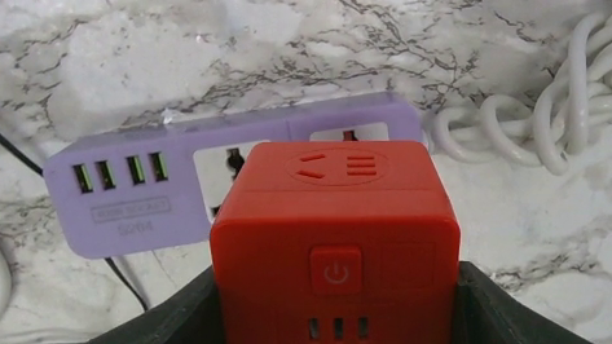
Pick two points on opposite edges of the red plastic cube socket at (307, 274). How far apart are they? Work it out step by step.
True size: about 5.7 cm
Opposite edges: (215, 276), (457, 272)
Size in the image = sqrt((457 - 215)^2 + (276 - 272)^2) = 242 px
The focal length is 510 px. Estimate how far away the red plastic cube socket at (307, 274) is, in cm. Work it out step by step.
Distance from the camera = focal length * true size / size in the image = 510 * 5.7 / 242 = 12.0 cm
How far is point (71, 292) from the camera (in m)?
0.257
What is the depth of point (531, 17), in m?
0.243
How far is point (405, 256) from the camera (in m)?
0.119
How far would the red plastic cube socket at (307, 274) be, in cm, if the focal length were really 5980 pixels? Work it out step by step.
Distance from the camera = focal length * true size / size in the image = 5980 * 5.7 / 242 = 140.9 cm
